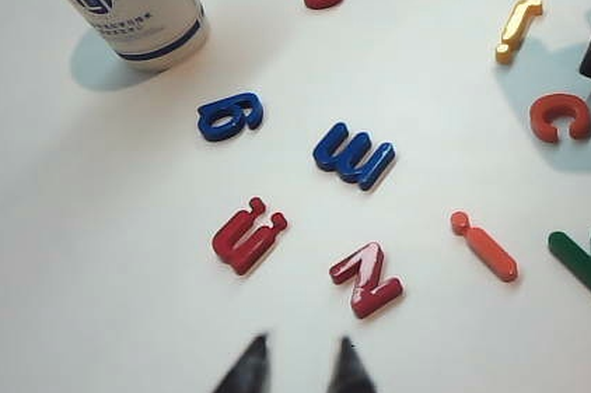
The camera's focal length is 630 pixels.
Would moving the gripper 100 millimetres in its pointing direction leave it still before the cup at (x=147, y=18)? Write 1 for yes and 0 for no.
1

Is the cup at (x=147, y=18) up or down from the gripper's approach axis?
Down

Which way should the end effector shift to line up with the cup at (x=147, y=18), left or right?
Left

